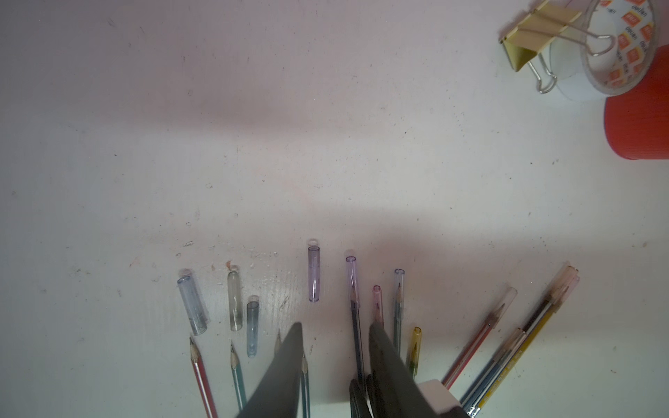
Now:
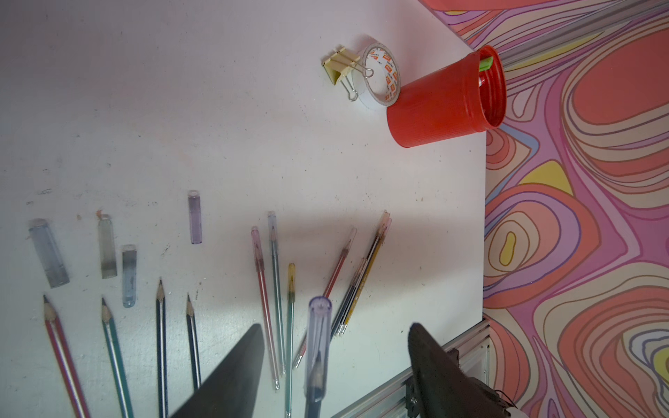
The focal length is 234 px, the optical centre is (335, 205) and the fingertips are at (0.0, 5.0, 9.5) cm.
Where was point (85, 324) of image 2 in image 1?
[219, 365]
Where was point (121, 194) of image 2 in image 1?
[246, 245]
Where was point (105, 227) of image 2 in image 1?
[233, 279]
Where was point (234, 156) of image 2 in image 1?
[361, 196]
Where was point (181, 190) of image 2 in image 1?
[301, 239]
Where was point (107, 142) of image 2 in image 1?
[235, 191]
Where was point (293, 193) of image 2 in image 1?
[430, 240]
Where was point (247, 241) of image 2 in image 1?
[367, 298]
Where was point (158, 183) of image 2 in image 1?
[279, 232]
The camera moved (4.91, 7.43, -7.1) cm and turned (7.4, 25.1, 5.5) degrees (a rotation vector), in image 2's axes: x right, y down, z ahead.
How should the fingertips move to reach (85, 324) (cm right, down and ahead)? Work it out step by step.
In image 1: (219, 365)
Lens distortion: small
Corrected for the turn = (219, 365) rotated by (-7.4, -25.1, -5.5) degrees = (38, 530)
Shift in y = 530 − 324 = 206 px
Pixels from centre = 530 − 205 = 325 px
Depth = (focal length × move down − pixels from centre × move ahead) ÷ shift = (234 × 7.43 − 325 × (-7.1)) ÷ 206 = (1738.62 − (-2307.5)) ÷ 206 = 4046.12 ÷ 206 = 19.6 cm
Right of the camera ≈ -21.0 cm
Down from the camera ≈ 9.4 cm
From the fingertips = (right, down, depth) − fingertips = (-21.0, 9.4, 19.6) − (0.0, 5.0, 9.5) = (-21.0, 4.4, 10.1) cm
If I closed now, would that point be between the fingertips? no
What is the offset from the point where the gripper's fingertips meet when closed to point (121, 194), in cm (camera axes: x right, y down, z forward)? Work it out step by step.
In image 1: (246, 245)
Lens distortion: small
Corrected for the turn = (246, 245) rotated by (-7.4, -25.1, -5.5) degrees = (94, 316)
Shift in y = 316 − 194 = 122 px
Pixels from centre = 316 − 205 = 111 px
Depth = (focal length × move down − pixels from centre × move ahead) ÷ shift = (234 × 7.43 − 111 × (-7.1)) ÷ 122 = (1738.62 − (-788.1)) ÷ 122 = 2526.72 ÷ 122 = 20.7 cm
Right of the camera = (x − centre x) × depth ÷ focal length = (121 − 335) × 20.7 ÷ 234 = -18.9 cm
Down from the camera = (y − centre y) × depth ÷ focal length = (194 − 205) × 20.7 ÷ 234 = -1.0 cm
From the fingertips = (right, down, depth) − fingertips = (-18.9, -1.0, 20.7) − (0.0, 5.0, 9.5) = (-18.9, -6.0, 11.2) cm
If I closed now, would that point be between the fingertips? no
